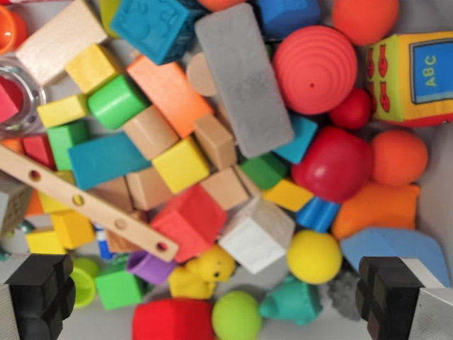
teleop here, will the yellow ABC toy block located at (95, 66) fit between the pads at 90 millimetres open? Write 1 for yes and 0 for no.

1

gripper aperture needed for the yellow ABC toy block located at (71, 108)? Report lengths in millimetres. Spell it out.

Twenty-four millimetres.

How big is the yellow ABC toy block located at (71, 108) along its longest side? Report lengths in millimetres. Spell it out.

Fifty millimetres.

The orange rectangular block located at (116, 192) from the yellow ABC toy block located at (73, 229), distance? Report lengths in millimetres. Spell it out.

Sixty-seven millimetres.

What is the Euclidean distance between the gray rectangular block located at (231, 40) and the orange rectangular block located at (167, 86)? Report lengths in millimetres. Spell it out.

Ninety-two millimetres.

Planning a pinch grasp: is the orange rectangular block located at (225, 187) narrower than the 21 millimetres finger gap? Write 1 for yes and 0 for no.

0

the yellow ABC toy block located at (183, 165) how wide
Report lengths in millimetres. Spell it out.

Forty-eight millimetres.

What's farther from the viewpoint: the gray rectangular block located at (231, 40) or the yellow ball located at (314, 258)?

The yellow ball.

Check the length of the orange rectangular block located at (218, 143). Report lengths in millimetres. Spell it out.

Sixty-two millimetres.

